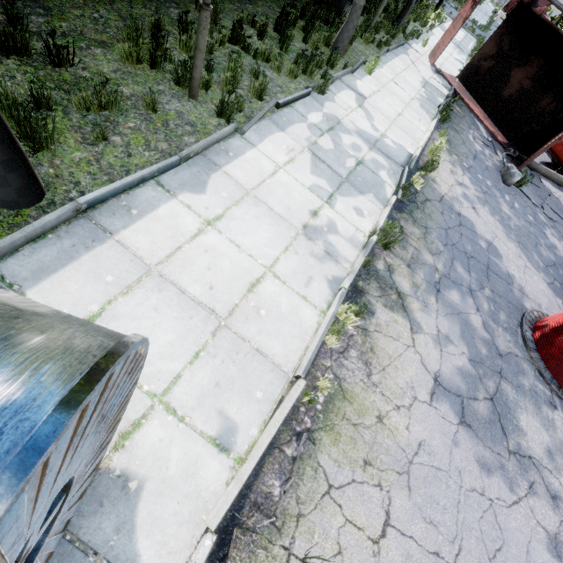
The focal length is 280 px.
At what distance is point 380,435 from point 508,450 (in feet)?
7.31

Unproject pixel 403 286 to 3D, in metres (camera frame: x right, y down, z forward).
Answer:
(2.07, 0.08, 4.79)

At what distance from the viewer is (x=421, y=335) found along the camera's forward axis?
4.40m

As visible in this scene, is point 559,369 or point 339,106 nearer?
point 559,369

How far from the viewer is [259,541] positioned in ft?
7.89

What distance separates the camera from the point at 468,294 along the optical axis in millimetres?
5449

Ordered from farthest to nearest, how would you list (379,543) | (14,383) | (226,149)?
(226,149) → (379,543) → (14,383)

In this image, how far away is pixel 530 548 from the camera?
133 inches

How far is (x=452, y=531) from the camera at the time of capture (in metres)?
3.11

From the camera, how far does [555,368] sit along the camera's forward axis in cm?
510

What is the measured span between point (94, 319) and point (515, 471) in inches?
221

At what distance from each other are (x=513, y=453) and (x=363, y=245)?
3688 mm

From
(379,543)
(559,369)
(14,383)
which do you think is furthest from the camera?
(559,369)

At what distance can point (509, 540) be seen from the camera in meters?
3.33

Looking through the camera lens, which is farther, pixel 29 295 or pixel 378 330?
pixel 378 330

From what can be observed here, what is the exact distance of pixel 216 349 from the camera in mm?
3051

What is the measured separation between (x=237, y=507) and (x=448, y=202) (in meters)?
7.55

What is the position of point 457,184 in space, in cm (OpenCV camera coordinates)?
(490, -270, 782)

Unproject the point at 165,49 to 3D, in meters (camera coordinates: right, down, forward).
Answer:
(-2.18, -4.37, 5.31)

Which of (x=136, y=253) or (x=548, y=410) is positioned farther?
(x=548, y=410)

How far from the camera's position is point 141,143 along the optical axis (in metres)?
4.02

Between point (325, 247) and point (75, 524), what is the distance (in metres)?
4.03

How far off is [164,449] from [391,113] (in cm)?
980
